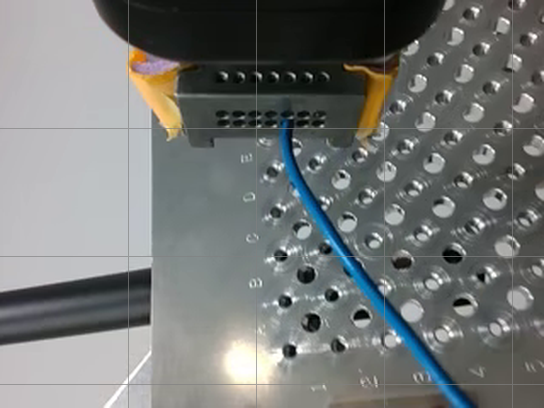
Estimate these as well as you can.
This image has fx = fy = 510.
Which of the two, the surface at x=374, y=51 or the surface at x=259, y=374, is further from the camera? the surface at x=259, y=374
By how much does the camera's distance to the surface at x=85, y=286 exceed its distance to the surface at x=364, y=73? 16.5 cm
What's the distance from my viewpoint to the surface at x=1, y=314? 28.5 cm
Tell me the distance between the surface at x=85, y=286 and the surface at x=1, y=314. 5.2 cm
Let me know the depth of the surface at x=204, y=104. 11.2 cm
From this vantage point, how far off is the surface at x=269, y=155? 24.0 cm
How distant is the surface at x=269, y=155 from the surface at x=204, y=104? 12.9 cm
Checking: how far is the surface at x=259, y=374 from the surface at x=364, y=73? 14.3 cm
